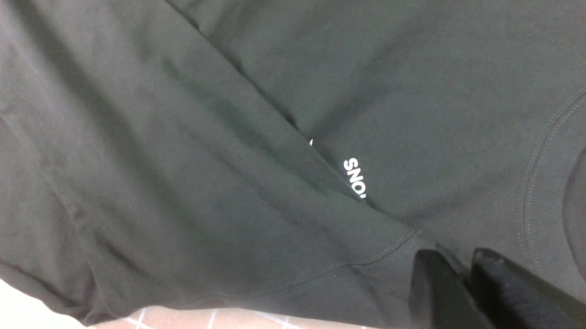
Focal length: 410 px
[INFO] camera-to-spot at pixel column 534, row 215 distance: 25 centimetres
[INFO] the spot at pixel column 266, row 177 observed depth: 28 centimetres
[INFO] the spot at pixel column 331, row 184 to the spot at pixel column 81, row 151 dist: 18 centimetres
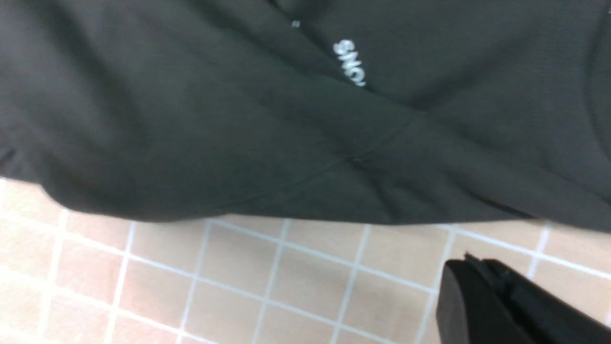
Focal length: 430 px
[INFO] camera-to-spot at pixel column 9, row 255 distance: 29 centimetres
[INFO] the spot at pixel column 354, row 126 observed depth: 25 centimetres
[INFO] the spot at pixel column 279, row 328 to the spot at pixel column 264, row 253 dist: 5 centimetres
